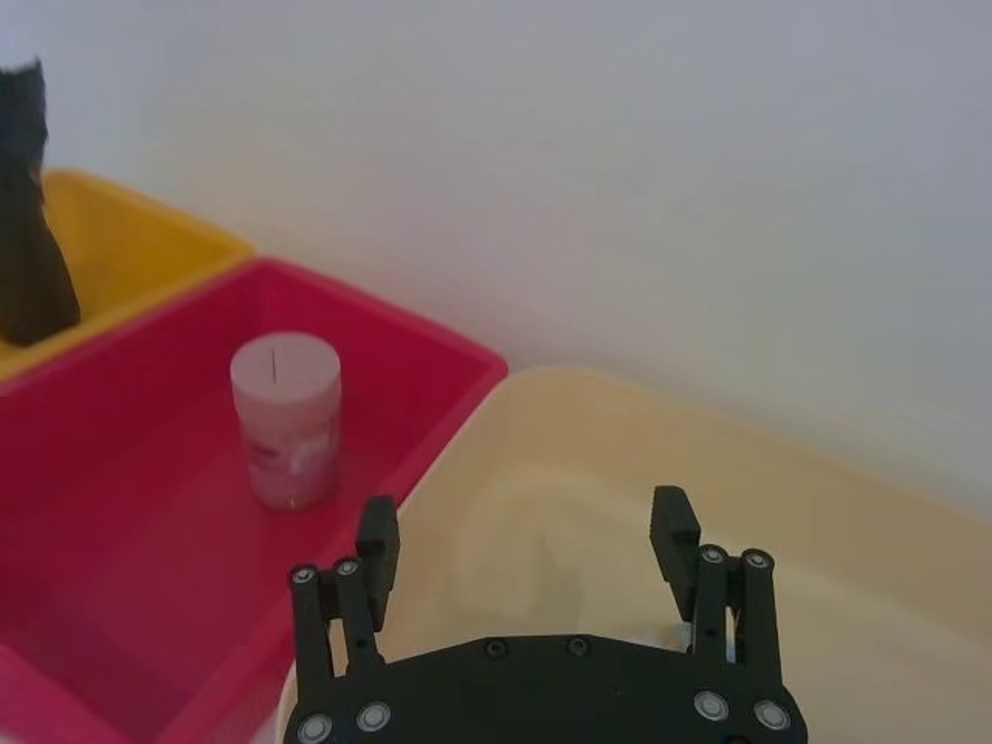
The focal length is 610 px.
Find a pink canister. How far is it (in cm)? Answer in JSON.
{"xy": [287, 419], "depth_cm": 27.7}
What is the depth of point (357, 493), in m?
0.338
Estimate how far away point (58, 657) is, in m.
0.248
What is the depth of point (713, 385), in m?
0.386
